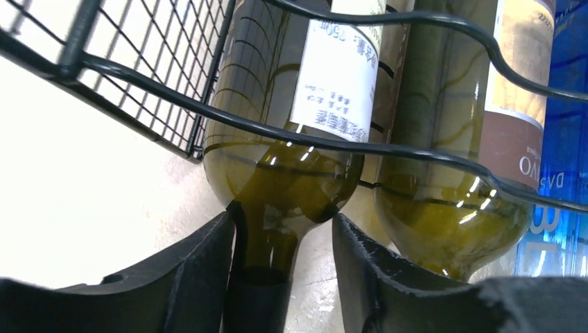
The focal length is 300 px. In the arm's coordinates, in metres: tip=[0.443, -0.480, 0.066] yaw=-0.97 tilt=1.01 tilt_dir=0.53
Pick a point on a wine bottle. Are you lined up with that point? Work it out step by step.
Wine bottle: pixel (291, 173)
Going straight down, the gripper lands at: (282, 218)
Offset right in the picture ≈ 0.000 m
Offset up in the picture ≈ 0.016 m
Picture right, in the arm's axes = (cos(yaw), sin(yaw)) = (cos(-0.97), sin(-0.97)) = (0.565, -0.825)
Picture up, in the arm's axes = (-sin(yaw), cos(yaw)) = (0.825, 0.565)
Move = offset right * picture right + offset up * picture up = 0.000 * (0.565, -0.825) + 0.016 * (0.825, 0.565) = (0.013, 0.009) m
New position = tip + move = (0.443, -0.480) + (0.013, 0.009) = (0.456, -0.471) m
Length of the move = sqrt(0.013^2 + 0.009^2) = 0.016 m
Lined up (within 0.02 m)? 0.016 < 0.02, so yes
